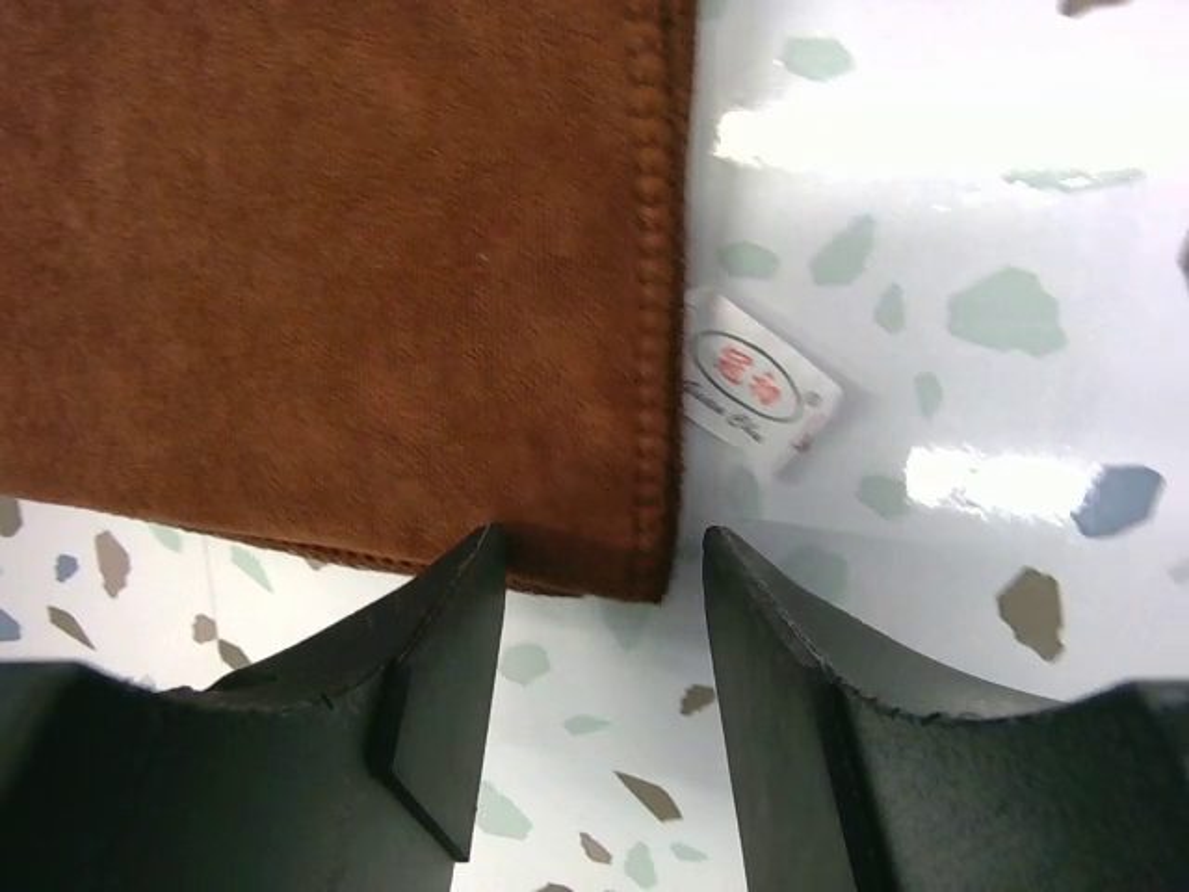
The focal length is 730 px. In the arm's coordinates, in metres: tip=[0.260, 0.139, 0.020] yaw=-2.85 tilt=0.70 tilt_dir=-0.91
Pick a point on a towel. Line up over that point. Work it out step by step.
Towel: at (335, 279)
Spot straight below the gripper: (605, 541)
Gap right in the image ≈ -0.057 m
Gap up in the image ≈ 0.053 m
Image right, in the arm's axes = (cos(yaw), sin(yaw)) = (cos(-2.85), sin(-2.85)) = (-0.958, -0.287)
Image up, in the arm's axes = (-sin(yaw), cos(yaw)) = (0.287, -0.958)
Move = gap right × image right + gap up × image up = -0.057 × (-0.958, -0.287) + 0.053 × (0.287, -0.958) = (0.070, -0.034) m
New position = tip + move = (0.260, 0.139) + (0.070, -0.034) = (0.330, 0.105) m
Distance to move = √(0.070² + (-0.034)²) = 0.078 m
Already lined up (within 0.02 m)? 0.078 ≥ 0.02, so no
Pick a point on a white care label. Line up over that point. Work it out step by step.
White care label: at (753, 387)
Spot straight below the gripper: (605, 541)
Gap right in the image ≈ 0.027 m
Gap up in the image ≈ 0.032 m
Image right, in the arm's axes = (cos(yaw), sin(yaw)) = (cos(-2.85), sin(-2.85)) = (-0.958, -0.287)
Image up, in the arm's axes = (-sin(yaw), cos(yaw)) = (0.287, -0.958)
Move = gap right × image right + gap up × image up = 0.027 × (-0.958, -0.287) + 0.032 × (0.287, -0.958) = (-0.017, -0.038) m
New position = tip + move = (0.260, 0.139) + (-0.017, -0.038) = (0.243, 0.101) m
Distance to move = √((-0.017)² + (-0.038)²) = 0.042 m
Already lined up (within 0.02 m)? 0.042 ≥ 0.02, so no
